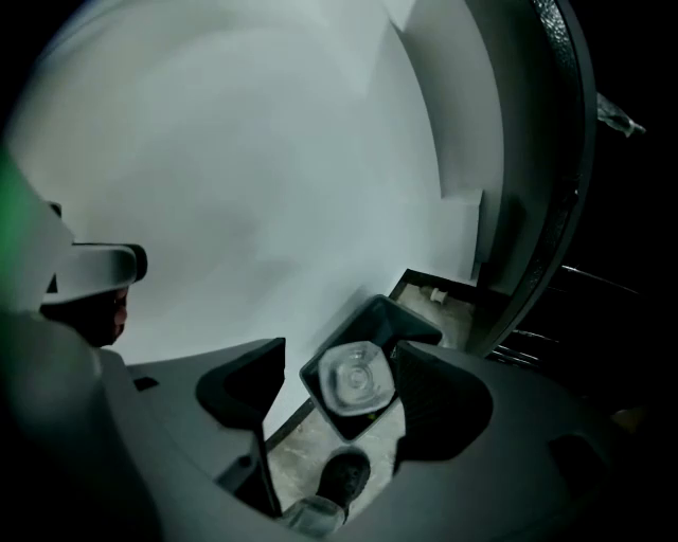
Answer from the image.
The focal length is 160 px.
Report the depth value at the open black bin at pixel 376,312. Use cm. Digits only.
38.2
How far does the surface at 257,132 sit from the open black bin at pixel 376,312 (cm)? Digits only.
44.3
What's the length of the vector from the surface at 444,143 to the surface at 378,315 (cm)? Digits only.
49.5
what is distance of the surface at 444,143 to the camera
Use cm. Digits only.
31.7
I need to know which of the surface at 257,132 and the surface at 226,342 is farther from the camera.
surface at 226,342
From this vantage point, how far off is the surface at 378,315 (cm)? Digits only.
39.0
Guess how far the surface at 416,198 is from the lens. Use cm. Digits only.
42.4
